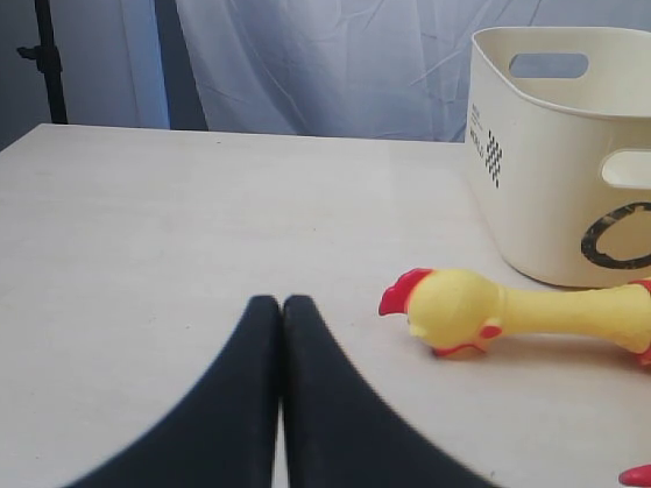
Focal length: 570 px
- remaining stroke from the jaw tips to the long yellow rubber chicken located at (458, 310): 20 cm.
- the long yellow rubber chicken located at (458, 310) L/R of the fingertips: Right.
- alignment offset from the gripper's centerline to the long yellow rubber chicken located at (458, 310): 11 cm to the right and 12 cm down.
